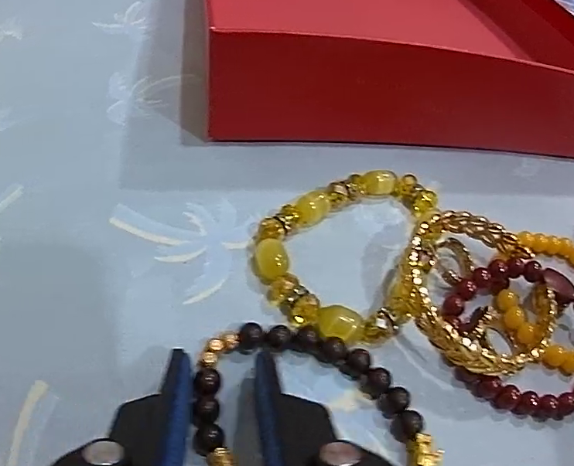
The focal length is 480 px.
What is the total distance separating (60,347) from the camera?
0.399 feet

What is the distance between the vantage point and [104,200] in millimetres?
159

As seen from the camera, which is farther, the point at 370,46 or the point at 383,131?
the point at 383,131

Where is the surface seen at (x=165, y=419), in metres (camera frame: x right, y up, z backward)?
(-0.024, -0.037, -0.088)

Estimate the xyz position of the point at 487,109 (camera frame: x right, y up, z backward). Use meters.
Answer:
(0.088, 0.053, -0.188)

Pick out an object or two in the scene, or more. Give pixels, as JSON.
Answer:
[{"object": "gold chain bracelet", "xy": [434, 302]}, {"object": "red bead bracelet", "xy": [549, 406]}, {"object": "yellow stone bracelet", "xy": [326, 256]}, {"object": "dark wooden bead bracelet", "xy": [333, 349]}]

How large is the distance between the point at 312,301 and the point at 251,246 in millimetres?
30

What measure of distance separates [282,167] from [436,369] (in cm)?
9.4

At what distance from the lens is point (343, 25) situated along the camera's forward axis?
27.6cm

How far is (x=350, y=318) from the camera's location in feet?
0.446

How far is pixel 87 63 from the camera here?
21.7 cm

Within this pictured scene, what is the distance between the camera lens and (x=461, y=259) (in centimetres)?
16.3

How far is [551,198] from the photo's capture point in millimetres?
198

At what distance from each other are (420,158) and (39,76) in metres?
0.186

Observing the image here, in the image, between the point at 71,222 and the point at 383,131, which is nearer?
the point at 71,222

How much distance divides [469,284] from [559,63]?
221 mm

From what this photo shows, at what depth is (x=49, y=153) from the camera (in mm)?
172

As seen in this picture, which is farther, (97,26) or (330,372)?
(97,26)
